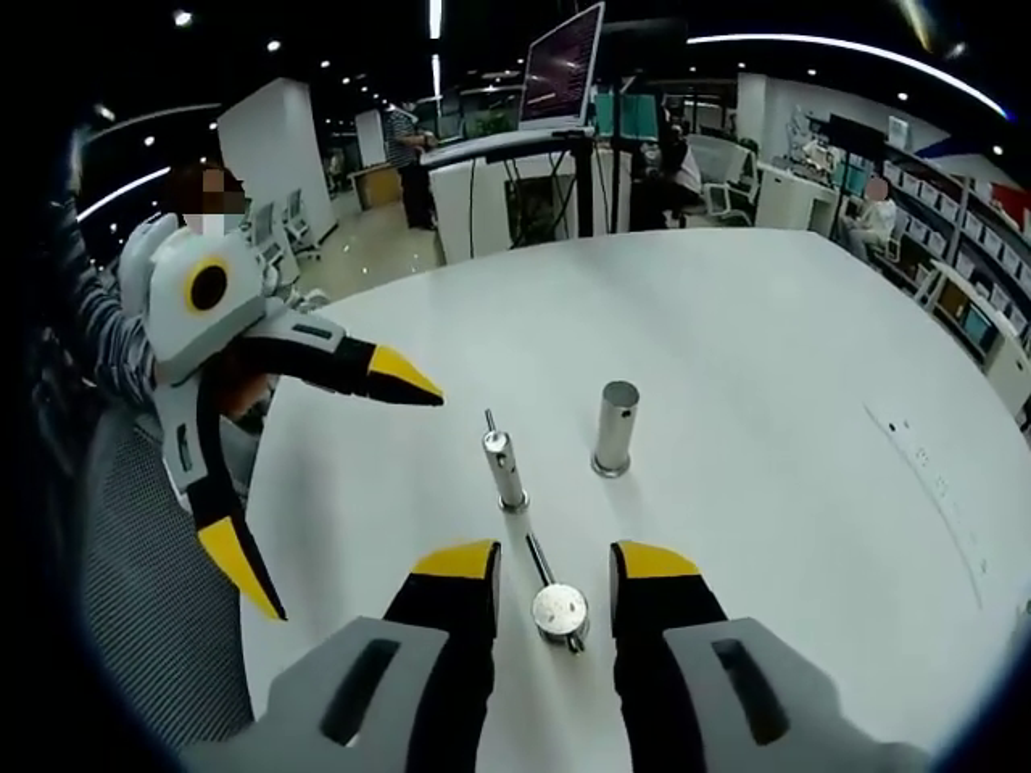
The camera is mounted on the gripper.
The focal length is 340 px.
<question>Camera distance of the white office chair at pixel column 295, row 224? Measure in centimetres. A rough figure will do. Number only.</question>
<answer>249</answer>
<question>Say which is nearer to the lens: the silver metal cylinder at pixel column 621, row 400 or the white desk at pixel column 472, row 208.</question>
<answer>silver metal cylinder</answer>
